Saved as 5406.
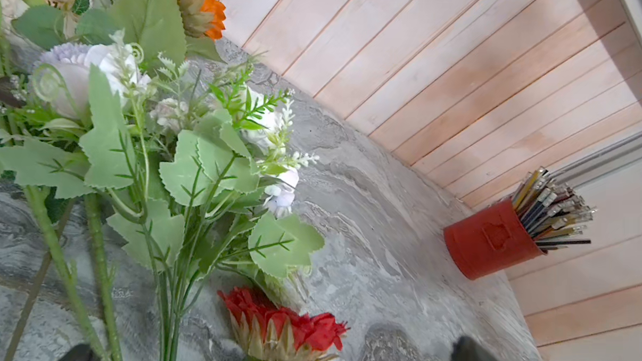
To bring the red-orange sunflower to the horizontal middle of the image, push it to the right.
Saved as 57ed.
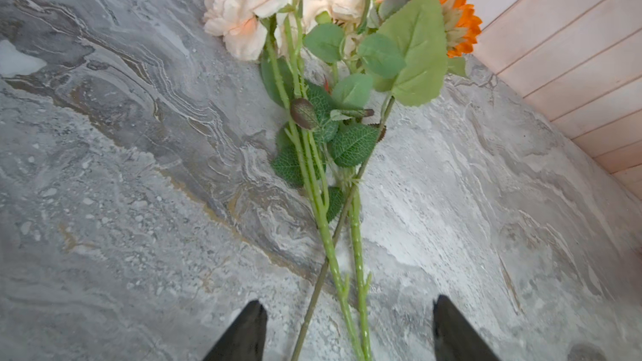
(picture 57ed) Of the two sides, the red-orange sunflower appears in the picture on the right.
